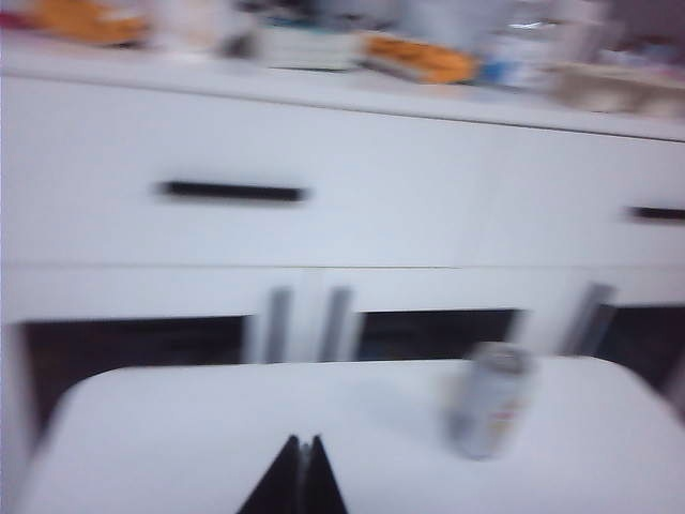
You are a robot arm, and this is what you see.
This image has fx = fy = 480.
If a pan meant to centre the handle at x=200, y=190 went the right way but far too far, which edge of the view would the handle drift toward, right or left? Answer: right
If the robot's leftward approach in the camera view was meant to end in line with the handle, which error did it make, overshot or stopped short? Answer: stopped short
